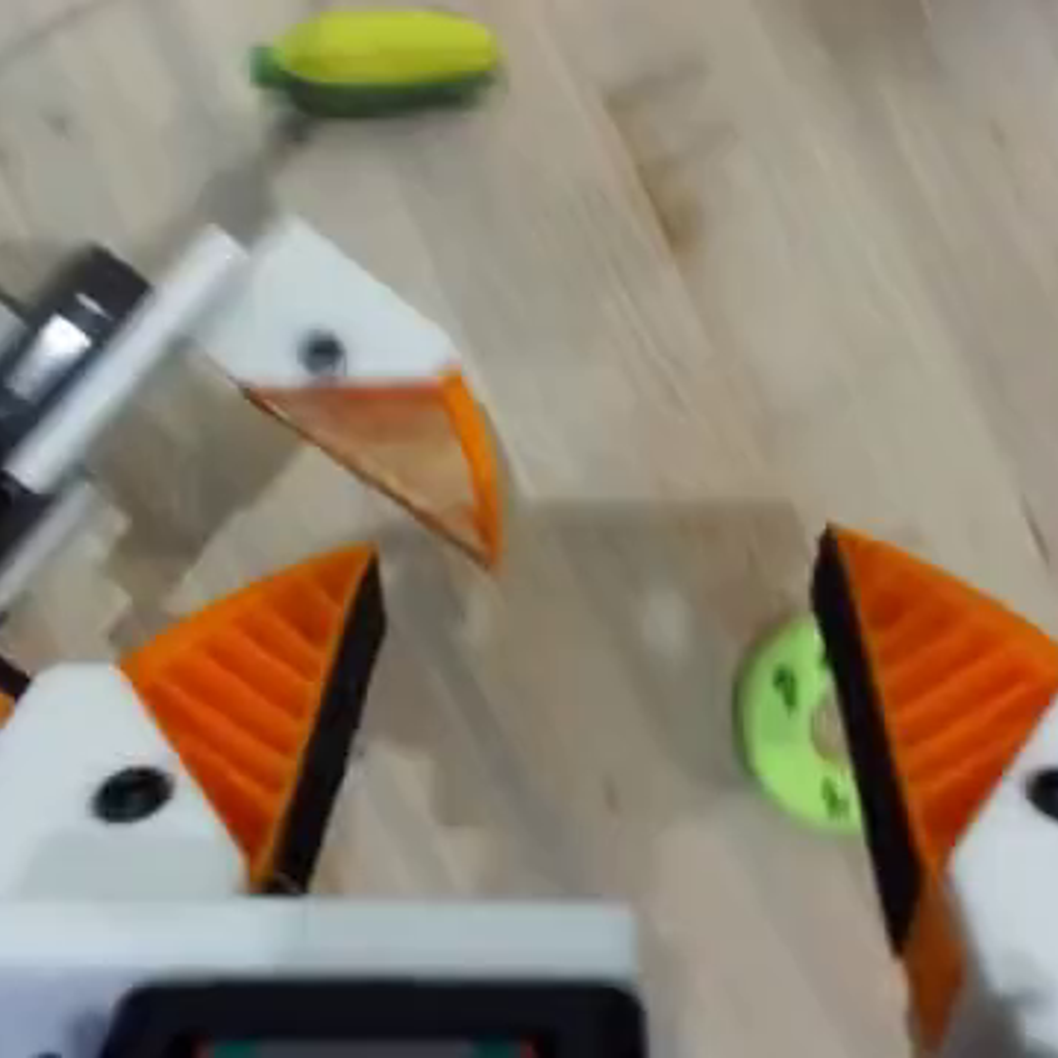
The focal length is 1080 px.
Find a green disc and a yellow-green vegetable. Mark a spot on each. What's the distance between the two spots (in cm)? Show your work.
Green disc: pixel (792, 721), depth ~ 43.0 cm
Yellow-green vegetable: pixel (383, 57), depth ~ 39.9 cm
Offset across the image ~ 29.9 cm
Depth offset = 43.0 - 39.9 = 3.1 cm
Straight-line distance = sqrt(offset across the image**2 + depth offset**2) = sqrt(29.9**2 + 3.1**2) = 30.1 cm
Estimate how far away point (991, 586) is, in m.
0.456
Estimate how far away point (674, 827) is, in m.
0.447
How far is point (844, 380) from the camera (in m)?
0.450
